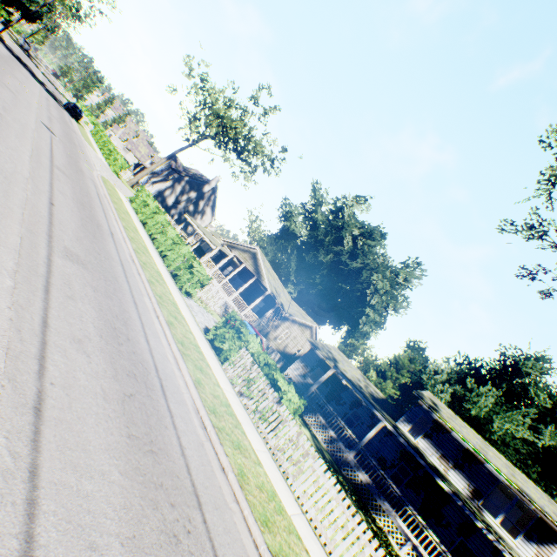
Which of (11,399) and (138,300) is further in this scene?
(138,300)

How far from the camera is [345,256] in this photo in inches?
2301

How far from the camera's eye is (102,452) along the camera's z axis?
12.0 ft

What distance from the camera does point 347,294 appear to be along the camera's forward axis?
5806 cm

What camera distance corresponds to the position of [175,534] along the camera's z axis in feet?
12.2

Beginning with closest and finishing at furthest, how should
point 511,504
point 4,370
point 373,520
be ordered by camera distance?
1. point 4,370
2. point 373,520
3. point 511,504

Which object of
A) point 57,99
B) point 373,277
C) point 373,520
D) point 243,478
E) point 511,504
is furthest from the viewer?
point 373,277

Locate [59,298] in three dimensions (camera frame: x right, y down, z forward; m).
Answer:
(-4.18, 0.37, 5.32)

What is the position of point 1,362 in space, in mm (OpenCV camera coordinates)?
(-3336, 1011, 3352)

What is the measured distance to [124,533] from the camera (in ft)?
10.3

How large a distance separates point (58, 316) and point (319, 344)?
89.4 feet

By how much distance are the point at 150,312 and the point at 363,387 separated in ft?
76.9

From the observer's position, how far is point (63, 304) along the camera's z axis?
17.4 feet

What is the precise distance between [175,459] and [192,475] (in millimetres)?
450

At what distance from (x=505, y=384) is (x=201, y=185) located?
56045 mm

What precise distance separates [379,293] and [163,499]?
5256 cm

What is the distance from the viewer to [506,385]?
38062mm

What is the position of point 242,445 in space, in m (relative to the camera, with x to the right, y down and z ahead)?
(-0.96, 4.43, 7.40)

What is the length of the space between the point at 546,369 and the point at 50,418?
168 feet

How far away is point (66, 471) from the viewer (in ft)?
10.1

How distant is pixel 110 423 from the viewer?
13.5 feet

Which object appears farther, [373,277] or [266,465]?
[373,277]

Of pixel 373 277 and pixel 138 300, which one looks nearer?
pixel 138 300
